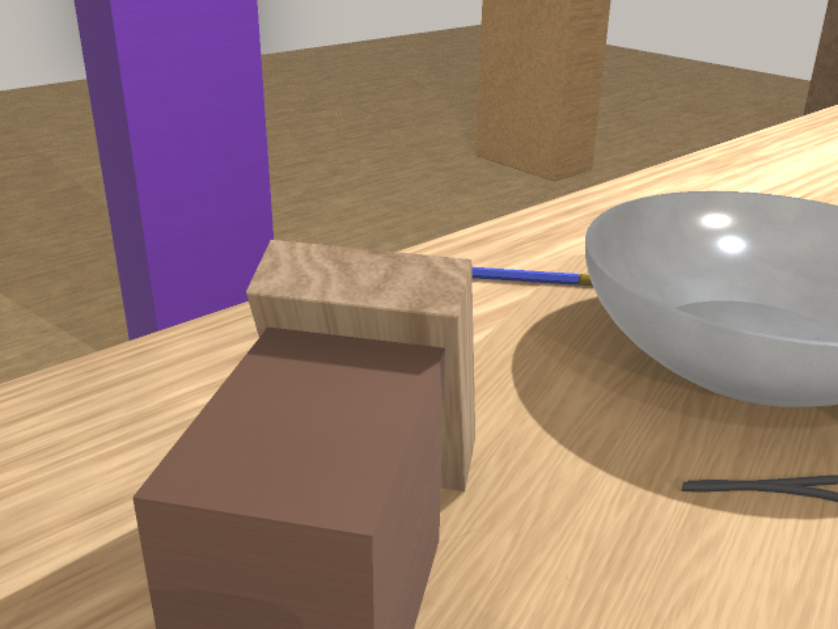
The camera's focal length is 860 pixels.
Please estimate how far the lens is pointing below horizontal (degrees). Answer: 27
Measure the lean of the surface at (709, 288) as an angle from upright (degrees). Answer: 53
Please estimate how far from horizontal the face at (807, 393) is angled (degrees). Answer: 51
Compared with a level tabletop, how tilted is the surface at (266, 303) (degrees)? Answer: 71
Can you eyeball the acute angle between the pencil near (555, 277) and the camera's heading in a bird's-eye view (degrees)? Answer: 83
